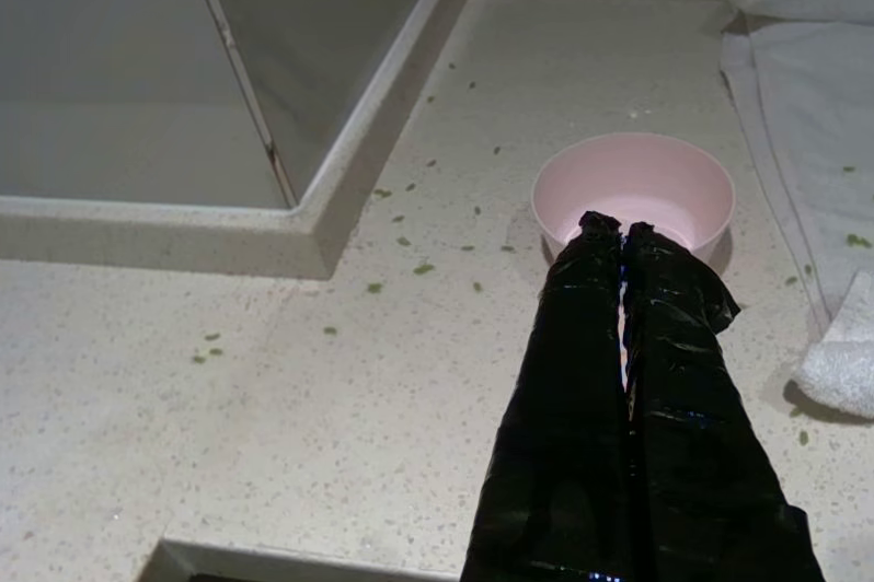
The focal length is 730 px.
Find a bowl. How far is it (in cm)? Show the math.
Position in the image: (633, 177)
Endpoints: (532, 192), (735, 205)
Size in pixels = √((735 − 532)² + (205 − 192)²) = 203 px
Physical size ≈ 11.9 cm
Depth = focal length × physical size ÷ size in pixels = 730 × 11.9 ÷ 203 = 42.8 cm
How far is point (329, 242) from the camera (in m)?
0.434
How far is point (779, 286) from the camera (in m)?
0.421
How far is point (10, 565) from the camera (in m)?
0.328
